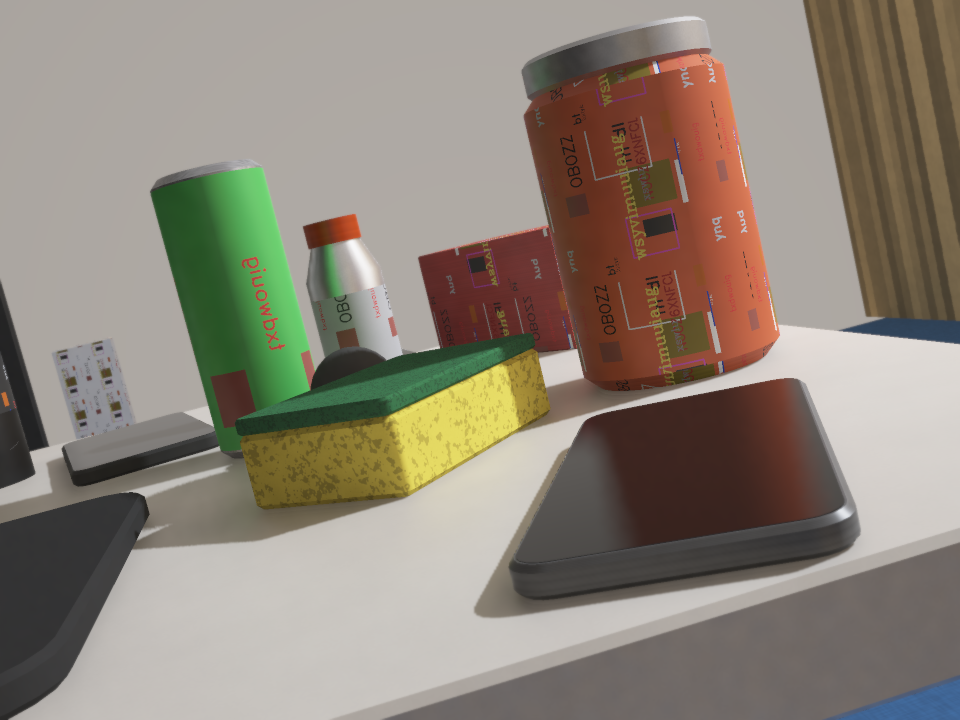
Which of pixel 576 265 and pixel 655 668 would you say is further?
pixel 576 265

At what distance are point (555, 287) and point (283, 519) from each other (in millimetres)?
286

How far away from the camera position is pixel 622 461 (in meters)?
0.30

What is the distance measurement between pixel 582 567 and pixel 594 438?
113mm

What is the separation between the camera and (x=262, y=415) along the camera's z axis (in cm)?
38.3

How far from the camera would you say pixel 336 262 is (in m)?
0.60

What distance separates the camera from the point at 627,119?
1.383 feet

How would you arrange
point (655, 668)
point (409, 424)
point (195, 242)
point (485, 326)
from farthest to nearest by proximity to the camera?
point (485, 326), point (195, 242), point (409, 424), point (655, 668)

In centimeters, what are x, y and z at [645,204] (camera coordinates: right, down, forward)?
(6.3, -6.0, 42.5)

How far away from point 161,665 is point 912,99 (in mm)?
5138

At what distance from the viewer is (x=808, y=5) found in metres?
5.42

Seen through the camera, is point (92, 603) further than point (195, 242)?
No

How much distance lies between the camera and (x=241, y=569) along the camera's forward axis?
12.53 inches

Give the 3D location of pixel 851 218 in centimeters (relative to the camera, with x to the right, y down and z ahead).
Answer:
(185.3, -70.6, 554.0)

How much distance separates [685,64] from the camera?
425 mm

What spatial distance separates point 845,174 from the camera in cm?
549.1

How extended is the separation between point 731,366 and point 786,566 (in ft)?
0.74
